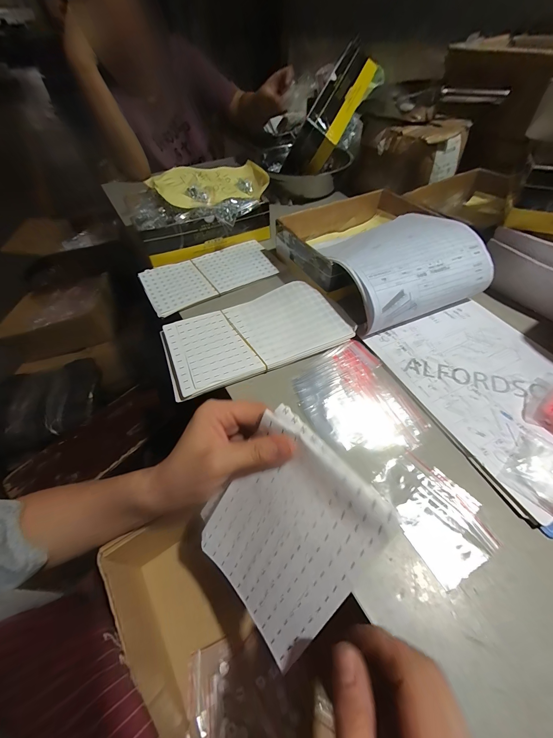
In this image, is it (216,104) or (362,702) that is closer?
(362,702)

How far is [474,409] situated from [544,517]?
0.379 feet

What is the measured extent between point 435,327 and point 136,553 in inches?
19.92

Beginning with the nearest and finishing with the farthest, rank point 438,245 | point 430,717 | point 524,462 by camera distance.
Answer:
point 430,717 < point 524,462 < point 438,245

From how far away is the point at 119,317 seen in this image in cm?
107.7

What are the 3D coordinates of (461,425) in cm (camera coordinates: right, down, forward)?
(20.9, 6.3, 31.8)

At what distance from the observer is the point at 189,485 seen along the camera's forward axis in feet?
0.75

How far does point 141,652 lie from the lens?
265 mm

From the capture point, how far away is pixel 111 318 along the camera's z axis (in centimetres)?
107.9

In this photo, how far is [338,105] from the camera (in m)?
0.57

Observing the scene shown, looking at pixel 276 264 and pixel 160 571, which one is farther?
pixel 276 264

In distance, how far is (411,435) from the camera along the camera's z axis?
316mm

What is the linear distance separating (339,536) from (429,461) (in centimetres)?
14.8

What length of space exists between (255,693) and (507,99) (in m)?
1.01

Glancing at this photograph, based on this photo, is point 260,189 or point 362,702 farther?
point 260,189

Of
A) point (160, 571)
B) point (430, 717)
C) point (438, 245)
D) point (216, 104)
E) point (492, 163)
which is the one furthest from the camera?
point (216, 104)

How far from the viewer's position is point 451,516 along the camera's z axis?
0.870ft

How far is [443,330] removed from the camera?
41.1cm

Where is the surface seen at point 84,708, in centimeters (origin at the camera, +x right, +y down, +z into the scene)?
(-12.6, 22.2, 18.5)

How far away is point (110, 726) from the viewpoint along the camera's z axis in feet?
0.62

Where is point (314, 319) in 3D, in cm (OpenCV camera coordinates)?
(5.4, -7.1, 40.4)

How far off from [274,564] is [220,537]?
0.07m

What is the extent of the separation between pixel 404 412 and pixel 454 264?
22.7 cm
